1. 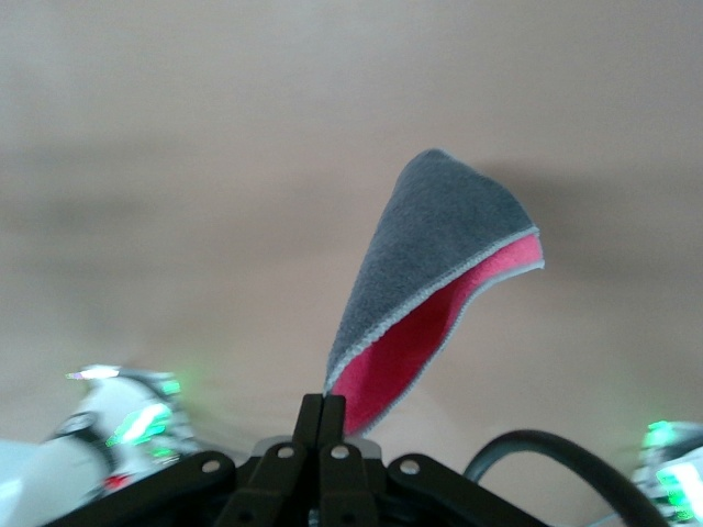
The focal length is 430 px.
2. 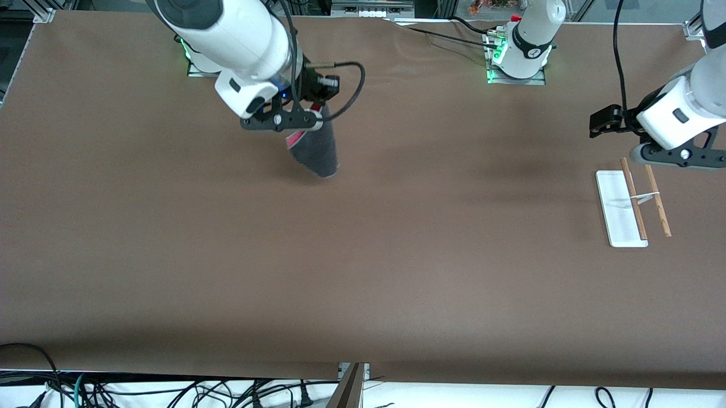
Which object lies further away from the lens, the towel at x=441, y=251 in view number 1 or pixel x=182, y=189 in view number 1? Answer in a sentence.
Looking at the towel at x=441, y=251 in view number 1 and pixel x=182, y=189 in view number 1, the one further back is pixel x=182, y=189 in view number 1.
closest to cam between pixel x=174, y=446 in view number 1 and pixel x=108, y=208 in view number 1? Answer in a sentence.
Out of pixel x=174, y=446 in view number 1 and pixel x=108, y=208 in view number 1, closest to the camera is pixel x=108, y=208 in view number 1.
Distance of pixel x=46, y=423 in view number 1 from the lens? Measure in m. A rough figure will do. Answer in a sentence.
Seen from the camera, pixel x=46, y=423 in view number 1 lies at a depth of 1.00 m.
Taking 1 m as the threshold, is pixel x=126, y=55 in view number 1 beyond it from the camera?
no
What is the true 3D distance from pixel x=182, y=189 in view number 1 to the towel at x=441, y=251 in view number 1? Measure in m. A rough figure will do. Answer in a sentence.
From pixel x=182, y=189 in view number 1 to the towel at x=441, y=251 in view number 1 it is 0.56 m.
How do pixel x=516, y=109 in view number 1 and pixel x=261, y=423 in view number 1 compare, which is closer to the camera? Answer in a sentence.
From the camera's viewpoint, the closer of pixel x=516, y=109 in view number 1 and pixel x=261, y=423 in view number 1 is pixel x=516, y=109 in view number 1.
